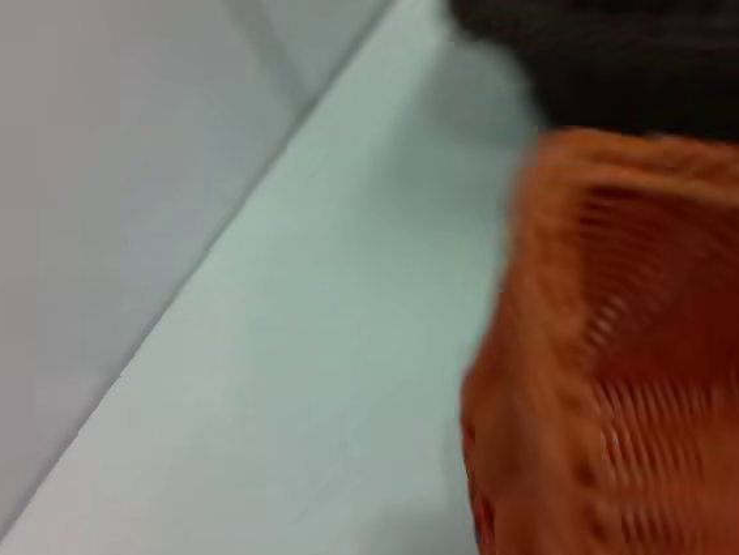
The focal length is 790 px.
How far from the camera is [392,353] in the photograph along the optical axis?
41.1 cm

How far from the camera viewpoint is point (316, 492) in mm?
388

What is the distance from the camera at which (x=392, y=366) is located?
0.41 metres

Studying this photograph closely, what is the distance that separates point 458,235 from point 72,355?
8.78 inches

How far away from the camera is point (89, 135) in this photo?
0.40 m

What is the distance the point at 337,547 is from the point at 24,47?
269 millimetres

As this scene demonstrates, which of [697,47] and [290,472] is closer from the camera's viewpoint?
[697,47]

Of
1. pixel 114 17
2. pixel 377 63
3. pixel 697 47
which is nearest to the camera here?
pixel 697 47

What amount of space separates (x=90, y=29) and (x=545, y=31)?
21.5 centimetres

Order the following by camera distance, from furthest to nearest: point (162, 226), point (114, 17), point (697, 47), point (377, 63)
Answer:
point (377, 63), point (162, 226), point (114, 17), point (697, 47)

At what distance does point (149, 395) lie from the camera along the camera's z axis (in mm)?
455

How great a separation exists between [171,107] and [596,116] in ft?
0.74

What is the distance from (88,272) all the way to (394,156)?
18.9 cm

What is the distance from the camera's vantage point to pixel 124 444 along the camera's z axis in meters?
0.44

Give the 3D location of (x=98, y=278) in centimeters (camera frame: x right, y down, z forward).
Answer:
(-14.8, 0.1, 43.5)

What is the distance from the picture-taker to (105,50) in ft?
1.29

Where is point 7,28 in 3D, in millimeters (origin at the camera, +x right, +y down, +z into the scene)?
(-159, -110, 351)

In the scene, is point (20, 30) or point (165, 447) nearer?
point (20, 30)

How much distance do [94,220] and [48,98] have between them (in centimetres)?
6.9

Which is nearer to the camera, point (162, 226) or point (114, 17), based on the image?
point (114, 17)

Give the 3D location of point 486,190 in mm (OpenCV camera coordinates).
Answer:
(65, -49, 446)

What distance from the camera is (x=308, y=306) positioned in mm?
447

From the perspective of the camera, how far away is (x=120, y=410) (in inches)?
18.00
